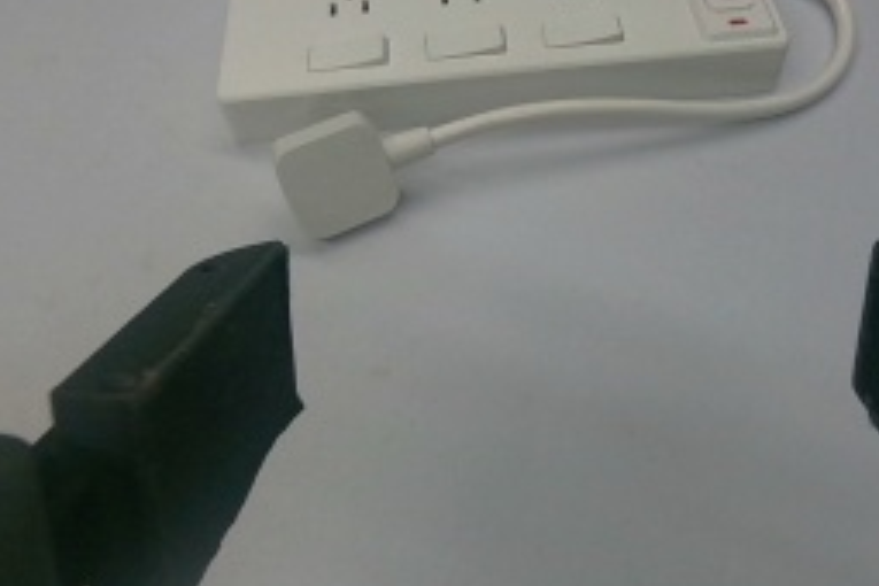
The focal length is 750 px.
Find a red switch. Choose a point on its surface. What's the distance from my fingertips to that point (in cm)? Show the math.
Where the fingertips would meet: pixel (564, 280), depth ≈ 11.2 cm
Red switch: pixel (732, 5), depth ≈ 28.4 cm
Forward = object depth - fingertip depth = 28.4 - 11.2 = 17.2 cm
Right of the fingertips ≈ 7.7 cm
Down from the fingertips ≈ -9.4 cm
Distance = √(forward² + right² + down²) = √(17.2² + 7.7² + (-9.4)²) = 21.1 cm
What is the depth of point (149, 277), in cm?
25.7
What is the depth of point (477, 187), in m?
0.274
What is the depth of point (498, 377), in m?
0.234
